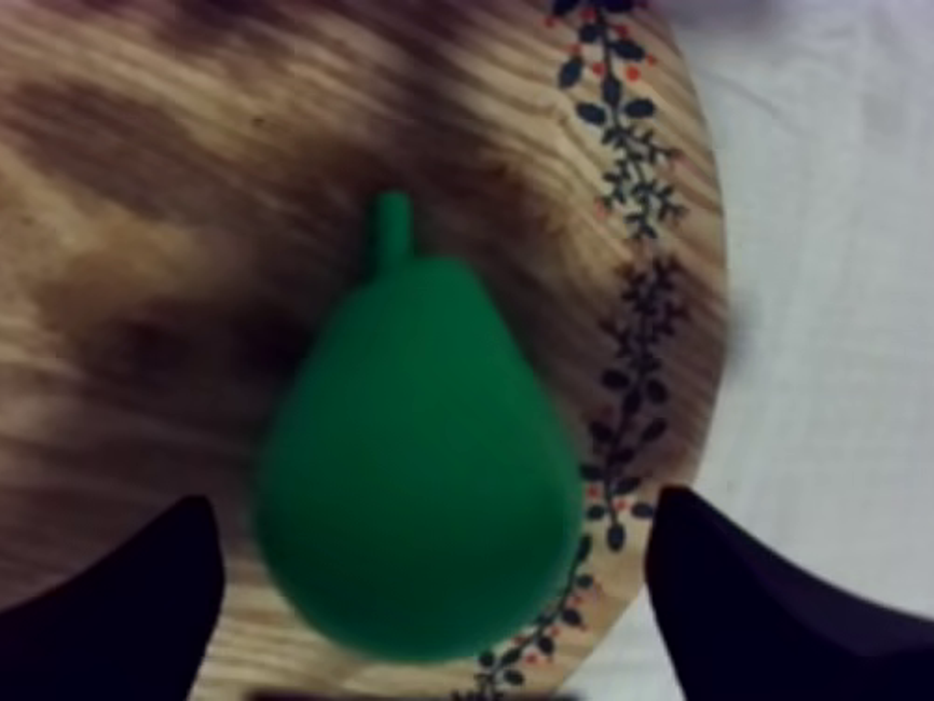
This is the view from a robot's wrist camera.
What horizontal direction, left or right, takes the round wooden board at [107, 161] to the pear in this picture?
right
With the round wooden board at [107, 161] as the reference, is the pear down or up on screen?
down
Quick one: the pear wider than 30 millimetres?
yes
